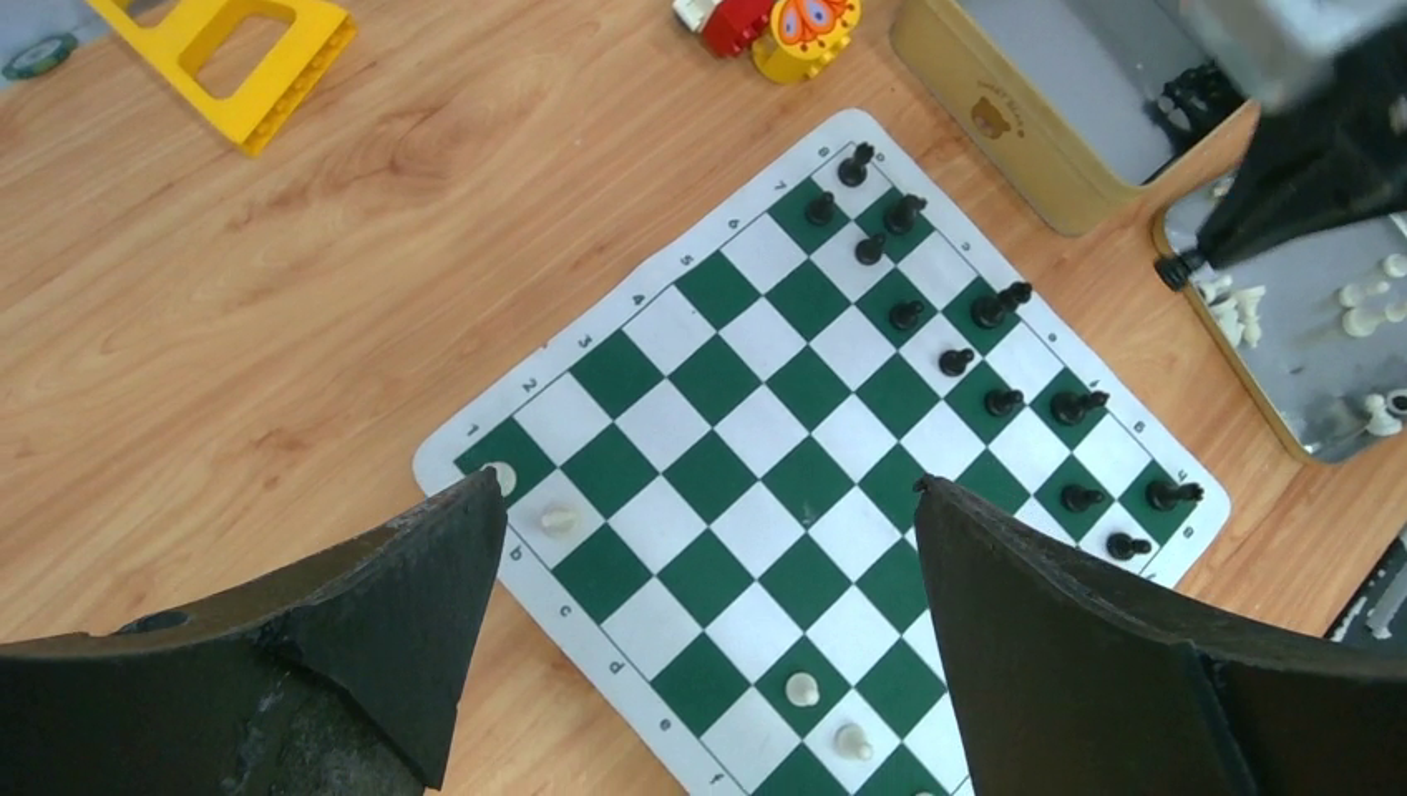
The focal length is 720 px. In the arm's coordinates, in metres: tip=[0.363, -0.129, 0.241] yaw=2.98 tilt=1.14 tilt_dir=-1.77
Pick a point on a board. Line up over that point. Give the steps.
Board: at (730, 418)
Going straight down, the gripper lands at: (667, 545)
Offset right in the picture ~ 0.031 m
Offset up in the picture ~ 0.068 m
Picture right, in the arm's axes = (cos(yaw), sin(yaw)) = (cos(2.98), sin(2.98)) = (-0.987, 0.161)
Picture up, in the arm's axes = (-sin(yaw), cos(yaw)) = (-0.161, -0.987)
Move = offset right * picture right + offset up * picture up = 0.031 * (-0.987, 0.161) + 0.068 * (-0.161, -0.987) = (-0.042, -0.062) m
Target = tip + move = (0.363, -0.129) + (-0.042, -0.062) = (0.321, -0.191) m
Distance to move = sqrt((-0.042)**2 + (-0.062)**2) = 0.075 m
Lined up to begin with (within 0.02 m)? 0.075 >= 0.02, so no
